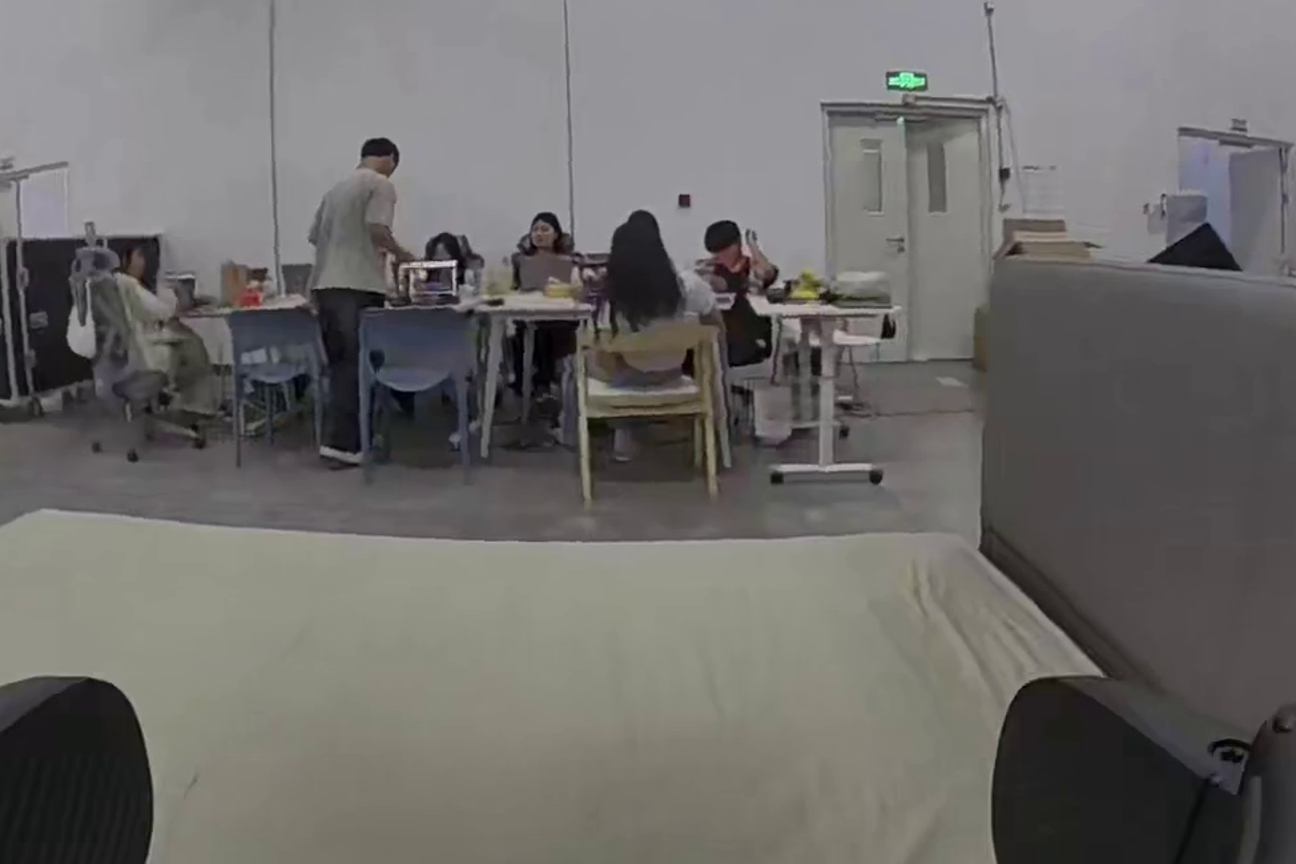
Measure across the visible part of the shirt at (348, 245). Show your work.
Actual size: about 61.4 cm
Endpoints: (345, 289), (355, 172)
Size in the image = sqrt((355 - 345)^2 + (289 - 172)^2) = 117 px
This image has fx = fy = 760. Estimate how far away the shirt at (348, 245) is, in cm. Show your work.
Depth = focal length * actual size / size in the image = 760 * 61.4 / 117 = 398.8 cm
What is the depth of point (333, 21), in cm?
599.6
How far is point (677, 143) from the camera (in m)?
5.898
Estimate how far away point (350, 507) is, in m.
3.022
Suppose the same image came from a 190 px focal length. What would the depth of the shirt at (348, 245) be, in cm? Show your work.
Depth = focal length * actual size / size in the image = 190 * 61.4 / 117 = 99.7 cm
